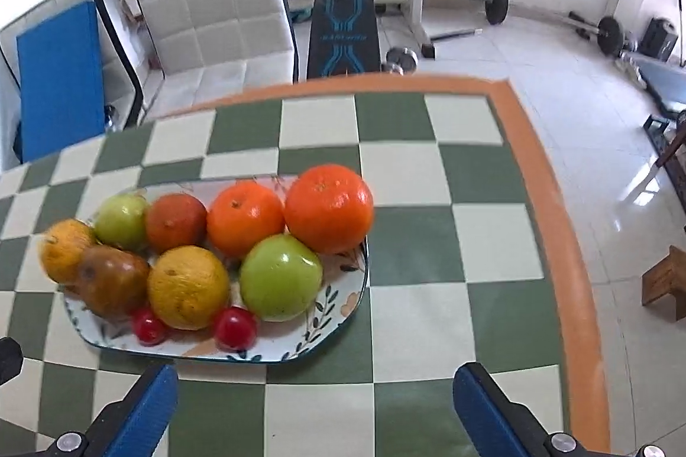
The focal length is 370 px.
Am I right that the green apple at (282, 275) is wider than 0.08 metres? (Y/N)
N
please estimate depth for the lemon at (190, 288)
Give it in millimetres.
The lemon at (190, 288) sits about 233 millimetres away.
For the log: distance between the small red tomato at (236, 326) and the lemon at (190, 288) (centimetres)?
My estimate is 4.1 centimetres.
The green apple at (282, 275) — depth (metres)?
Looks like 0.236 metres.
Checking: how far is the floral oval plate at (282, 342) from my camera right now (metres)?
The floral oval plate at (282, 342) sits about 0.259 metres away.
